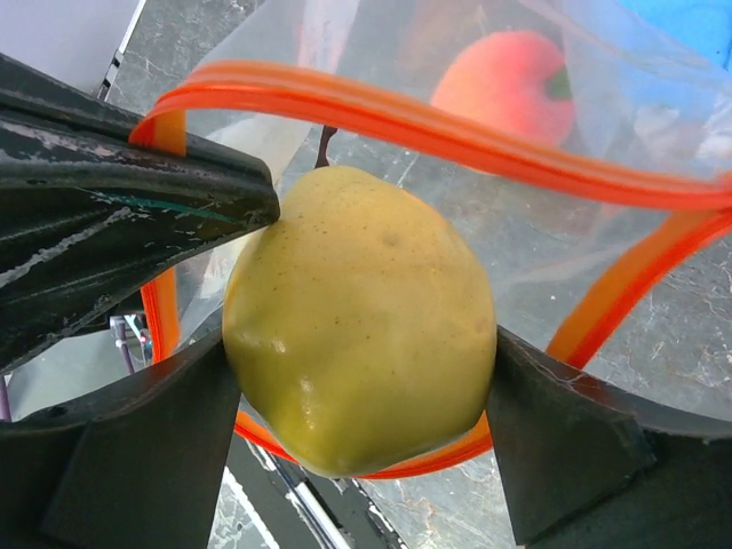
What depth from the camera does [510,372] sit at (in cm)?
11.4

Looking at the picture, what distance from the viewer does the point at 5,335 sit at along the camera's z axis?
96mm

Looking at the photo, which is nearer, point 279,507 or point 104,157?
point 104,157

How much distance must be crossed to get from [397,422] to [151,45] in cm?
53.7

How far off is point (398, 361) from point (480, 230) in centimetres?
22.7

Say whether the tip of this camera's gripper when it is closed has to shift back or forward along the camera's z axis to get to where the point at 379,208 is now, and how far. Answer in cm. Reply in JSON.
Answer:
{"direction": "back", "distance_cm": 3.0}

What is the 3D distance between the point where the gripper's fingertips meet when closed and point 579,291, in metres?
0.19

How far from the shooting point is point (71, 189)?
0.255 feet

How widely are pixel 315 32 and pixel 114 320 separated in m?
0.39

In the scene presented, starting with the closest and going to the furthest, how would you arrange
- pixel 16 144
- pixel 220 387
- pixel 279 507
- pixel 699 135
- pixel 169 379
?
pixel 16 144 → pixel 169 379 → pixel 220 387 → pixel 699 135 → pixel 279 507

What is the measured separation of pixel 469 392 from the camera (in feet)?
0.37

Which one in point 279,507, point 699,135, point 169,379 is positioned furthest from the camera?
point 279,507

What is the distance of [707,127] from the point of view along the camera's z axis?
0.24 metres

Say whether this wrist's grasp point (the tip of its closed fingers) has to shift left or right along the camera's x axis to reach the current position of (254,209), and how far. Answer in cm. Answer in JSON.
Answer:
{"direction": "left", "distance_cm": 2.5}

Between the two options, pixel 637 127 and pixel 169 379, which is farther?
pixel 637 127

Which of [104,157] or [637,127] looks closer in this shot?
[104,157]

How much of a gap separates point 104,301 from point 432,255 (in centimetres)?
8.1

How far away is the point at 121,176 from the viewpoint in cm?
8.1

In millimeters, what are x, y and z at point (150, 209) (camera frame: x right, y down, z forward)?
(-45, -14, 93)

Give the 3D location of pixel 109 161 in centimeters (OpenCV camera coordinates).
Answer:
(-4.6, -2.0, 7.9)

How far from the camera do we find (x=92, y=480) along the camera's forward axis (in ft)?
0.21

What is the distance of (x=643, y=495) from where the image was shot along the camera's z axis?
61 millimetres

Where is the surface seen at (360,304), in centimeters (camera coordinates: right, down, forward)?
(-0.1, 0.7, 10.6)

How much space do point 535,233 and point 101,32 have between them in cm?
57.4

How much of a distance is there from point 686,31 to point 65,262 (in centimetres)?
31.8

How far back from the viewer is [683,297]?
0.26 meters

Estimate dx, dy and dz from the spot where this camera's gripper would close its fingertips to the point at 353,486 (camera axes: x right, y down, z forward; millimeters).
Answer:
(-8, 159, 221)
